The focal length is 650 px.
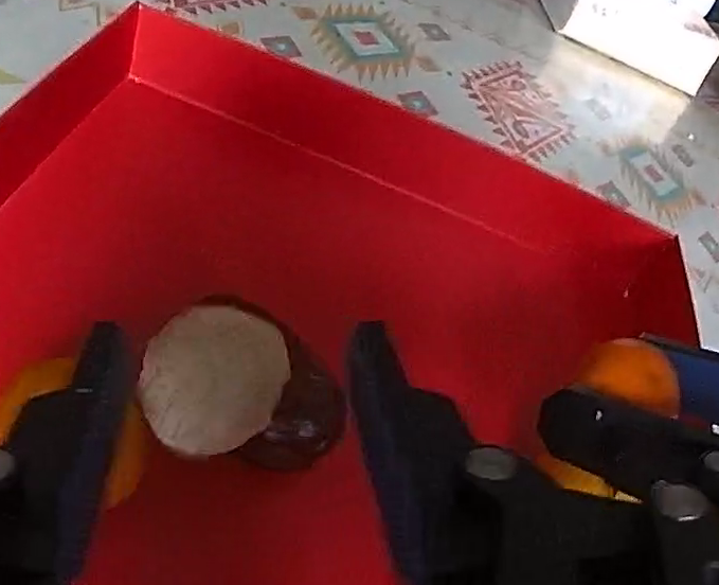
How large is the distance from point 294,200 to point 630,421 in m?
0.139

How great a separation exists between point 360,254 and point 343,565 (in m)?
0.106

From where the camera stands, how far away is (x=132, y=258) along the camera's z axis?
7.29 inches

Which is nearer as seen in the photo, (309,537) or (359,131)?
(309,537)

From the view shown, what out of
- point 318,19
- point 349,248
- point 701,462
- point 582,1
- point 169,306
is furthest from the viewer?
point 582,1

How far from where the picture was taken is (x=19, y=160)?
176mm

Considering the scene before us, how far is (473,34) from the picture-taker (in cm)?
38.1

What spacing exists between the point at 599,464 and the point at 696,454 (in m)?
0.023

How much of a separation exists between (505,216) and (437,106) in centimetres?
8.7

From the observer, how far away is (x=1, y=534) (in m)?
0.067

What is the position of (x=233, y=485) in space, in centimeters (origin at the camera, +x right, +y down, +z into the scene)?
(-2.9, 4.9, 15.6)

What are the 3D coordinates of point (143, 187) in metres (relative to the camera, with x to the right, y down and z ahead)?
(-0.071, -0.034, 0.203)

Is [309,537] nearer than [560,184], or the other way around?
[309,537]

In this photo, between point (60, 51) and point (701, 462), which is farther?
point (60, 51)

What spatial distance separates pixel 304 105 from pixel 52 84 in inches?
3.63

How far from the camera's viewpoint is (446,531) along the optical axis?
7.9 centimetres

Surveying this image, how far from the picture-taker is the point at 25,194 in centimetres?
18.2

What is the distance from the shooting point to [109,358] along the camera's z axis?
102 millimetres

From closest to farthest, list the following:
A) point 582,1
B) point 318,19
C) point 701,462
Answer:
point 701,462, point 318,19, point 582,1

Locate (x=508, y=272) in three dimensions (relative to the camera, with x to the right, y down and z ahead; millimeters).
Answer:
(57, -6, 243)

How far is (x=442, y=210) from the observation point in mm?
251

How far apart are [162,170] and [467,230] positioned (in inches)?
4.58

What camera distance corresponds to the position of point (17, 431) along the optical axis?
8.2 centimetres
